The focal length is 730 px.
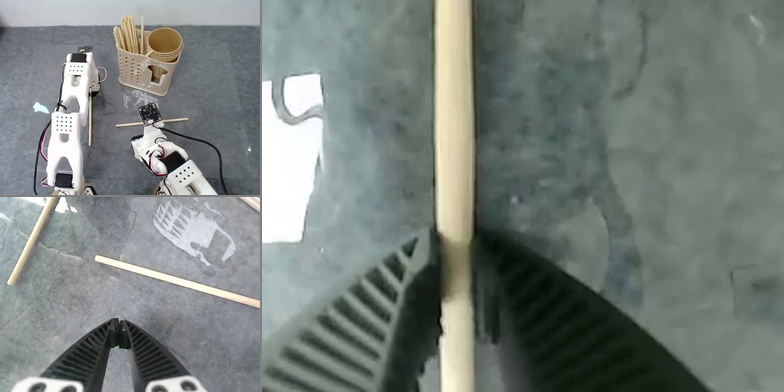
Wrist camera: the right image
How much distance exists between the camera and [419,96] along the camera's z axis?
12.5 cm

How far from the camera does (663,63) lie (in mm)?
127

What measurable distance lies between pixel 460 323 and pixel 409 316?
1.21 inches

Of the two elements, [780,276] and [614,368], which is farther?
[780,276]

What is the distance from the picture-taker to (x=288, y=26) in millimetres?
117

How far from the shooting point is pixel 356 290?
0.364 feet

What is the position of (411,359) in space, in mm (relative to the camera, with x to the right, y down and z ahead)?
(-16, 23, 107)

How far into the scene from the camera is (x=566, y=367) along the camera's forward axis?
9.7 centimetres

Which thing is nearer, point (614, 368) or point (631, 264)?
point (614, 368)

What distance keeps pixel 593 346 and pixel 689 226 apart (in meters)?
0.05

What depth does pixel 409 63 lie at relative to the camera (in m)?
0.12

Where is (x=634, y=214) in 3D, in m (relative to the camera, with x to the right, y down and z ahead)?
(0.021, 0.003, 0.141)

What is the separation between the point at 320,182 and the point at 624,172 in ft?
0.18

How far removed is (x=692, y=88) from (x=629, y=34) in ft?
0.05

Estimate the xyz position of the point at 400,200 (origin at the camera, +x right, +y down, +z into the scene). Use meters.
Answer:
(-0.022, 0.001, 0.134)

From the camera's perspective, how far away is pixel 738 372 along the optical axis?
0.16m

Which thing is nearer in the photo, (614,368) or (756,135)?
(614,368)

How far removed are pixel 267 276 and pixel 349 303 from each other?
0.04 metres

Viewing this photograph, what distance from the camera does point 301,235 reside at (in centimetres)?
13.5

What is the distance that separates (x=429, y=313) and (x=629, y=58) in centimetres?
5.4

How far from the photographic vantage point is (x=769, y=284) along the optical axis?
0.490 ft
